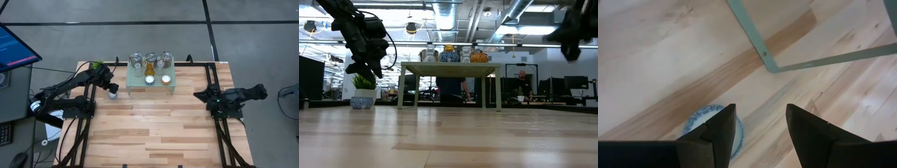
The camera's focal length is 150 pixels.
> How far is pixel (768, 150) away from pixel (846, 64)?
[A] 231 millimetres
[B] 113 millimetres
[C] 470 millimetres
[A]
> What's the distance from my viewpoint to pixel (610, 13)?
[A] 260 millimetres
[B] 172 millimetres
[B]
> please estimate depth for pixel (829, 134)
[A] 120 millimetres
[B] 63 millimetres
[B]
